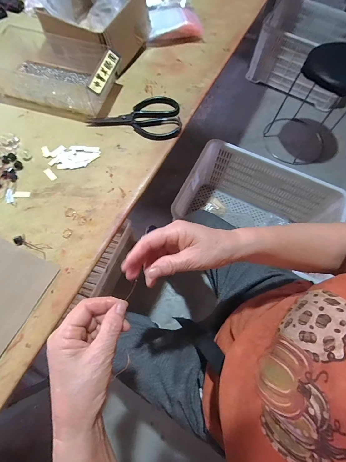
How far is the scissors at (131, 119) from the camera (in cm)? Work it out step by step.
Edges: (87, 123), (181, 123)
Physical span across the line of sight: about 19.3 cm
Span in pixels = 181 - 87 = 94 px
Focal length: about 240 px
Distance from the camera = focal length * physical span / span in pixels = 240 * 19.3 / 94 = 49.3 cm
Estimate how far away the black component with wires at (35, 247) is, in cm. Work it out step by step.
Edges: (12, 238), (45, 253)
Physical span across the line of sight: about 5.7 cm
Span in pixels = sqrt((45 - 12)^2 + (253 - 238)^2) = 36 px
Distance from the camera = focal length * physical span / span in pixels = 240 * 5.7 / 36 = 38.0 cm
